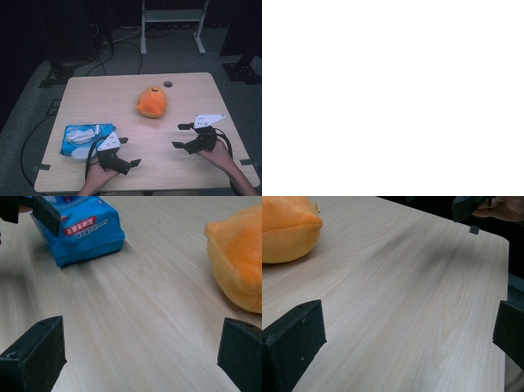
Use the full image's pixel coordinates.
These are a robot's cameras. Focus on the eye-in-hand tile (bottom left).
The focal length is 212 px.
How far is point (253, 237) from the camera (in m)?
0.20
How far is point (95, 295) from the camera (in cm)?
28.1
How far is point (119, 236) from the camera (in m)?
0.32
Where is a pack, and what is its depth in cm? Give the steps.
Pixel: (85, 229)
Edge pixels: (43, 235), (117, 213)
Apparent size = √((117 − 43)² + (235 − 213)²) = 77 px
Actual size ≈ 10.8 cm
Depth = focal length × actual size / apparent size = 212 × 10.8 / 77 = 29.7 cm
